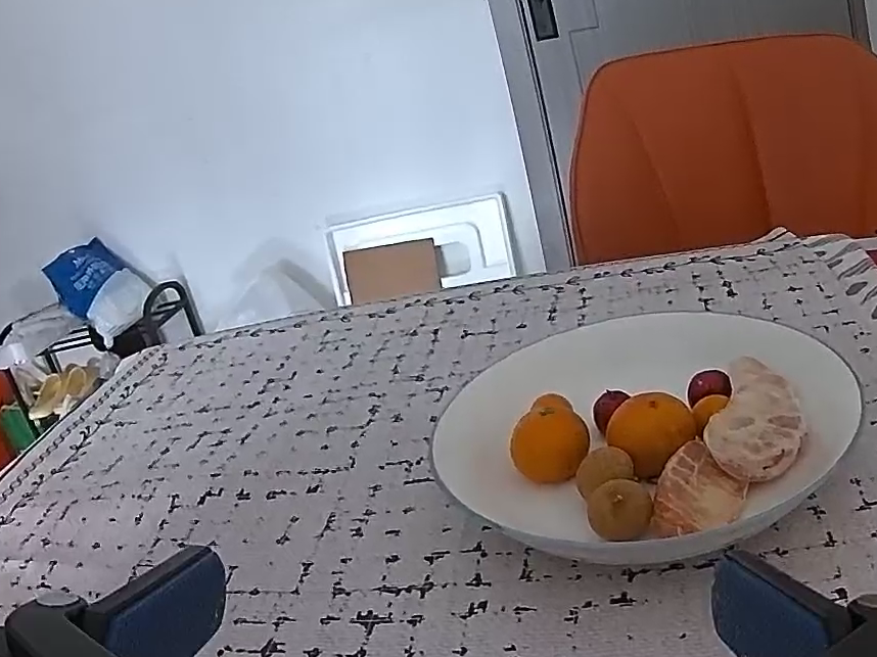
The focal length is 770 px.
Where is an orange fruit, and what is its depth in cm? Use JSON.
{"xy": [649, 427], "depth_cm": 33.7}
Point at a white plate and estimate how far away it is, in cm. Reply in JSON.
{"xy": [644, 354], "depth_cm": 42.3}
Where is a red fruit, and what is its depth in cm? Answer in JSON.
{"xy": [711, 381], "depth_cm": 37.1}
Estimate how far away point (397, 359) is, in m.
0.548
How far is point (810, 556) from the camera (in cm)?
28.3
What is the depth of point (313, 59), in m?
1.744
